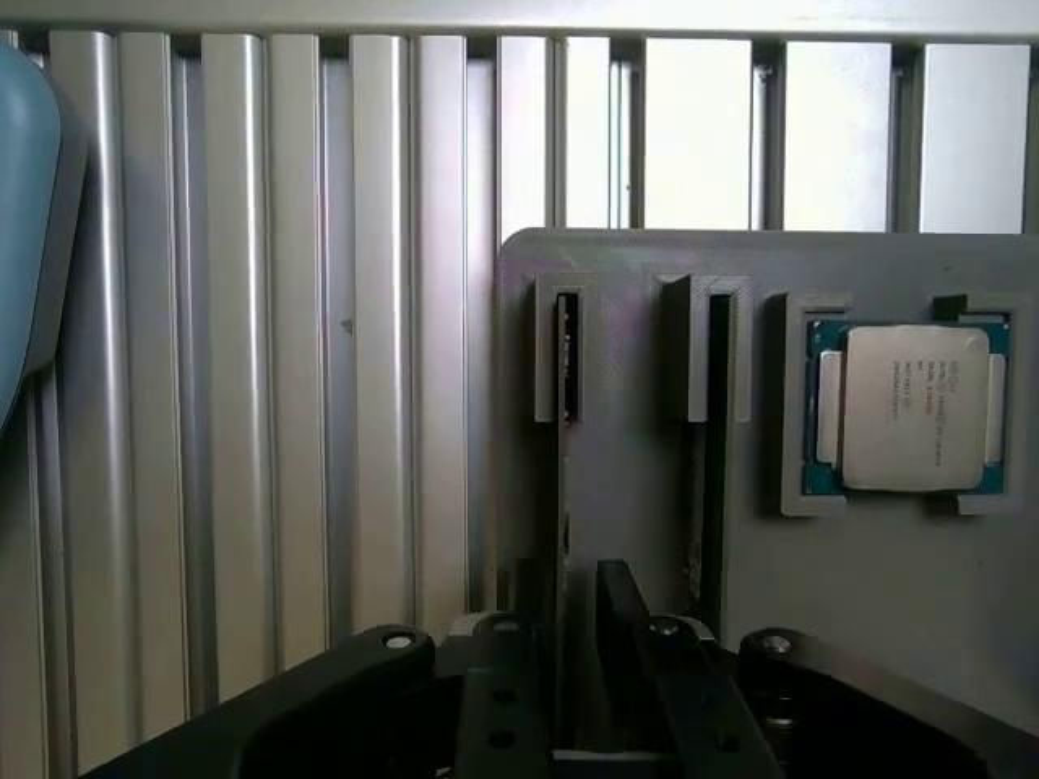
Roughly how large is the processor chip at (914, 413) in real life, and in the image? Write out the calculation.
Actual size ≈ 4.3 cm
Edges: (911, 490), (918, 324)
Size in the image = √((918 − 911)² + (490 − 324)²) = 166 px
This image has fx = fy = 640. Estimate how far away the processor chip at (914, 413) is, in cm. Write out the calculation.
Distance = focal length × actual size ÷ size in the image = 640 × 4.3 ÷ 166 = 16.6 cm
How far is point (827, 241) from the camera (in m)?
0.175
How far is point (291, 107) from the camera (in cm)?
17.7
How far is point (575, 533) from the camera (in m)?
0.177
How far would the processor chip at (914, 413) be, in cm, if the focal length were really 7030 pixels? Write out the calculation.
Distance = focal length × actual size ÷ size in the image = 7030 × 4.3 ÷ 166 = 182.1 cm
